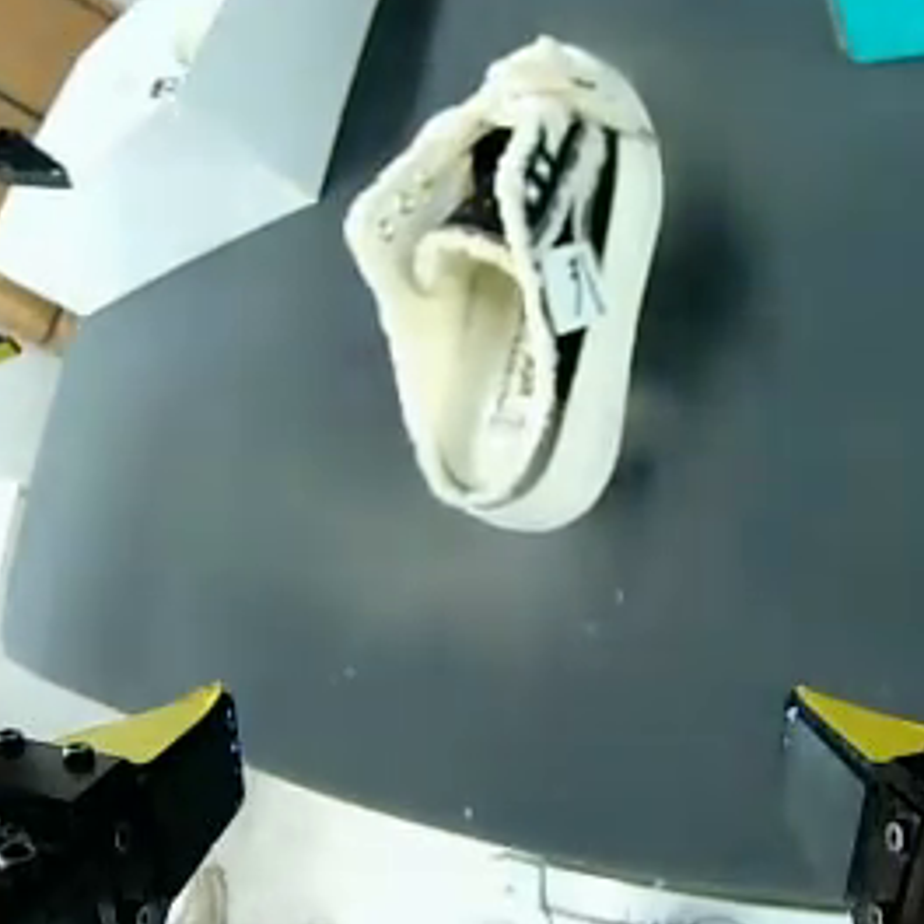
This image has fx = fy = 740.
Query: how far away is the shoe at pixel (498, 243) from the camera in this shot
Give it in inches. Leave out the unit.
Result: 11.5
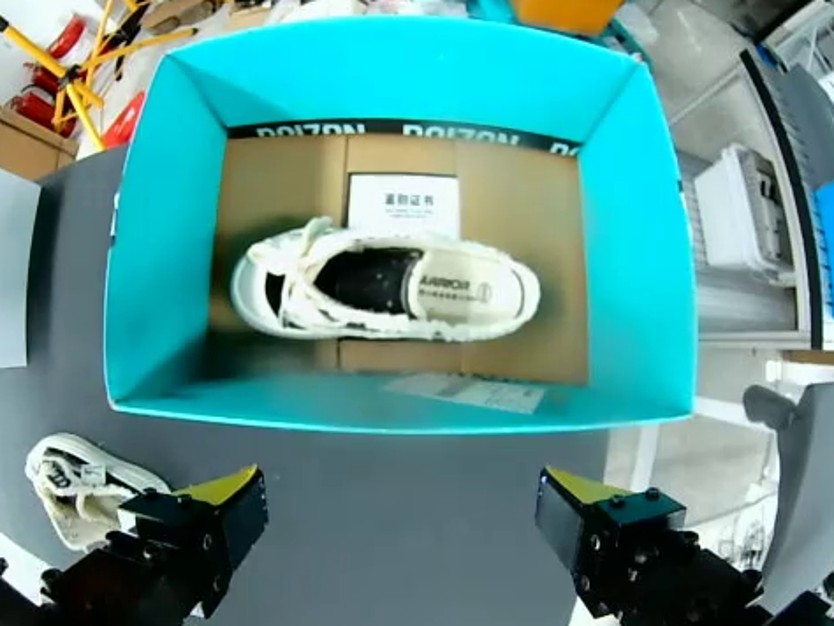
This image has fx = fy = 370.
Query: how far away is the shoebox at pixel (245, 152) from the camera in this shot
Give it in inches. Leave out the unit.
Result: 13.2
